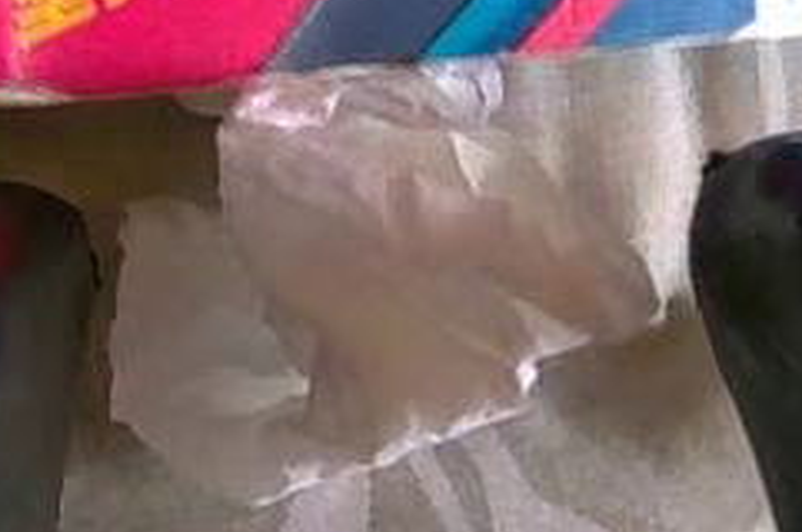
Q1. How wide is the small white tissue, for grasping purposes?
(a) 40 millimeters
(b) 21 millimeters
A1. a

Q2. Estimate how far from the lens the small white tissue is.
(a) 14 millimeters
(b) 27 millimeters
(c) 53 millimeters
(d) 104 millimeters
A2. d

